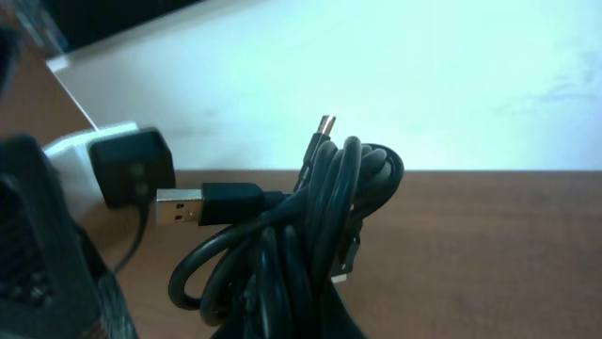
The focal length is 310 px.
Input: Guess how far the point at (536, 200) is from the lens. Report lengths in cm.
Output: 46.1 cm
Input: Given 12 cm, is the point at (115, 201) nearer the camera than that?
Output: No
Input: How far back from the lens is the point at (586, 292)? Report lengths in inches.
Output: 13.6 in
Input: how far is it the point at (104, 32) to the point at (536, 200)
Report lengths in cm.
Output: 102.3 cm
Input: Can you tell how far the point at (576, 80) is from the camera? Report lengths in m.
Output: 0.411 m
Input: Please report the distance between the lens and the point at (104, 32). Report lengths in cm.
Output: 80.0 cm
